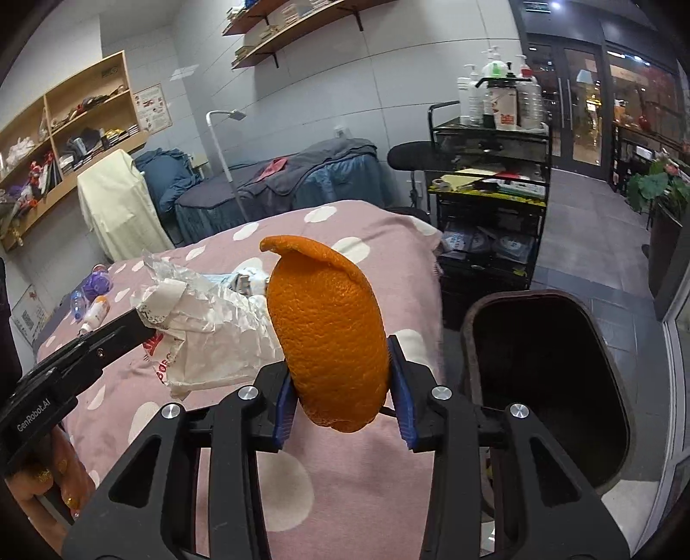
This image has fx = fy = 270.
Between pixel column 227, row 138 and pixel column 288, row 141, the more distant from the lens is pixel column 227, row 138.
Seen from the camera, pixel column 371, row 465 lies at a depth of 156 mm.
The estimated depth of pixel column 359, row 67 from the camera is 1048 mm.
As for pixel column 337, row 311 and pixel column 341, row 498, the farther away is pixel column 341, row 498.
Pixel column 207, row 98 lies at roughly 1925 mm from the camera.
